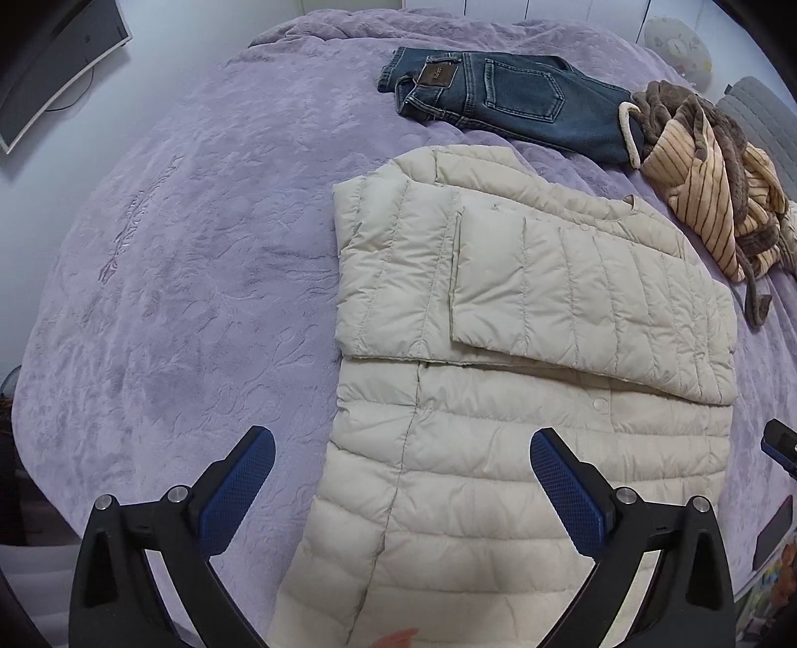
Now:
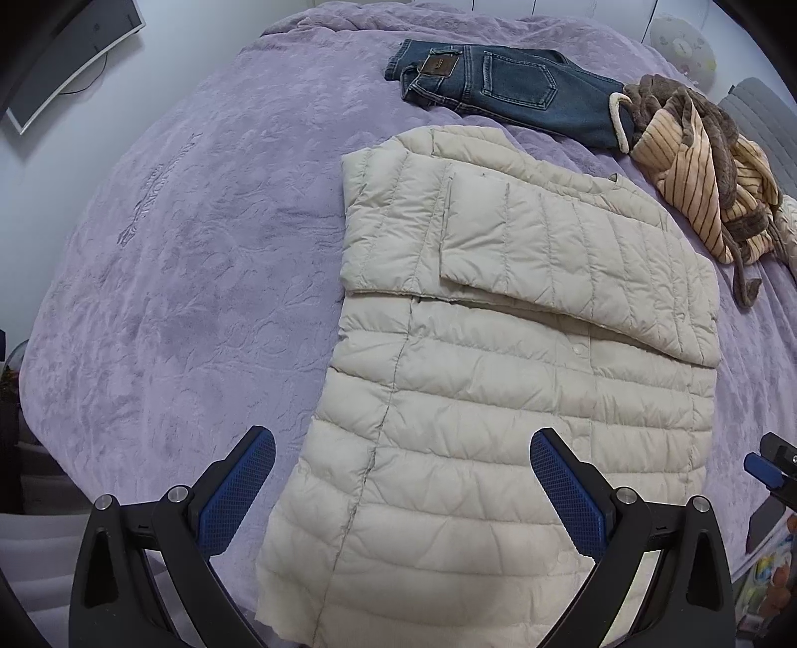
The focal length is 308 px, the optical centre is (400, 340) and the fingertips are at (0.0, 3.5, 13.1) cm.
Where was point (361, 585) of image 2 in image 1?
out of view
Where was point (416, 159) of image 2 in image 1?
[418, 190]
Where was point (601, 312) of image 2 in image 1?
[625, 366]
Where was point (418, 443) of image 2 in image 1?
[430, 526]
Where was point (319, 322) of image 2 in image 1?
[314, 387]
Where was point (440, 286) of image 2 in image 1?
[451, 349]
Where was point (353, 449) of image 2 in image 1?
[360, 532]
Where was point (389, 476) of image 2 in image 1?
[401, 559]
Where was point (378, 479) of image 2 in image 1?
[388, 562]
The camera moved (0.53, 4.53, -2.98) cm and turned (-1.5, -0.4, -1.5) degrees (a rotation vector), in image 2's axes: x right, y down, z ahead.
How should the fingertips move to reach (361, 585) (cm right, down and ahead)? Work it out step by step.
Match in image 1: out of view, so can't triangulate
Estimated depth ≈ 16.1 cm
Right of the camera ≈ -2.7 cm
Down from the camera ≈ 16.8 cm
Offset = (right, down, depth) - fingertips = (-2.7, 16.8, 16.1) - (0.0, 3.5, 13.1) = (-2.7, 13.3, 3.0) cm
Between the fingers? no
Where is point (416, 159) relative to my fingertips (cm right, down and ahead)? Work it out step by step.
Match in image 1: (418, 190)
Lens distortion: too large to triangulate
Estimated depth ≈ 27.5 cm
Right of the camera ≈ 1.6 cm
Down from the camera ≈ -18.4 cm
Offset = (right, down, depth) - fingertips = (1.6, -18.4, 27.5) - (0.0, 3.5, 13.1) = (1.6, -21.9, 14.4) cm
Between the fingers? no
